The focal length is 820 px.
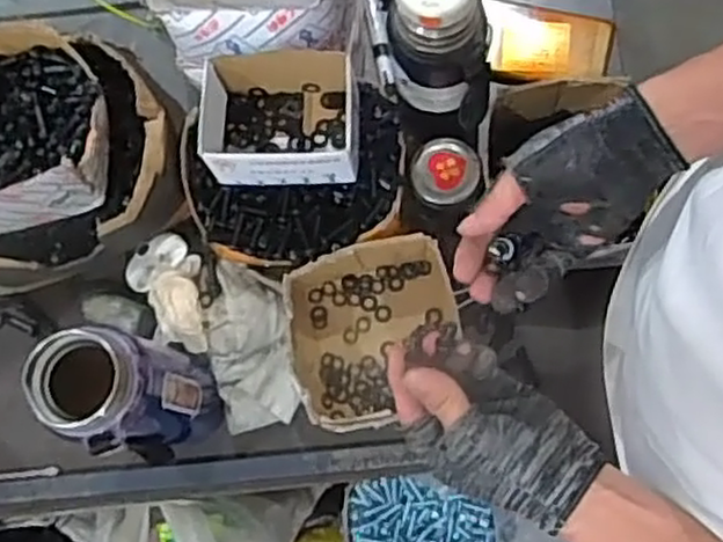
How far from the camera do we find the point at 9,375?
30.57 inches

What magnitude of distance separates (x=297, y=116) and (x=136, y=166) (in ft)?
0.505

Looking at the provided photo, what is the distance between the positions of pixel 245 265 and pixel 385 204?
140 mm

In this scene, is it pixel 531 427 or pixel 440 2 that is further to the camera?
pixel 440 2

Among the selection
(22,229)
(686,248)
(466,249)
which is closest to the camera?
(686,248)

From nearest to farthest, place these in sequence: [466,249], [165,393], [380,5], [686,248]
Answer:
[686,248], [466,249], [165,393], [380,5]

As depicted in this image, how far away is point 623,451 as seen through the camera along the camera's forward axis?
1.919 feet

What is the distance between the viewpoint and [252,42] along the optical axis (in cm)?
64.8

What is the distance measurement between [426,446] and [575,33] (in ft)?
1.483

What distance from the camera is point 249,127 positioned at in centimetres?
69.3

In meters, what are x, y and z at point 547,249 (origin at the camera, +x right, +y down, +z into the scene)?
(0.124, -0.014, 0.543)

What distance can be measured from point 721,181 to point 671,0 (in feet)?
4.018

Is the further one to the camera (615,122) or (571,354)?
(571,354)

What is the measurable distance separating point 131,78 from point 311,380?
307 millimetres

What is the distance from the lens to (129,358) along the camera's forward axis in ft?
1.854

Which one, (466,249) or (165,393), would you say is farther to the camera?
(165,393)

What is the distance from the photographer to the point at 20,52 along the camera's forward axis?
71.5 cm

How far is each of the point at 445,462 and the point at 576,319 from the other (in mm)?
270

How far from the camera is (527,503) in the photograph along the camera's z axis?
0.485m

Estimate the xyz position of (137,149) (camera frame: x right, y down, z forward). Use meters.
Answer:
(-0.196, -0.106, 0.739)

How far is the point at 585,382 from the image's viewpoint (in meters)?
0.709

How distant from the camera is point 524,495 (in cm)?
48.4

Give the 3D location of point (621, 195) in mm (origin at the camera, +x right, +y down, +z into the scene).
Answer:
(163, -48, 506)
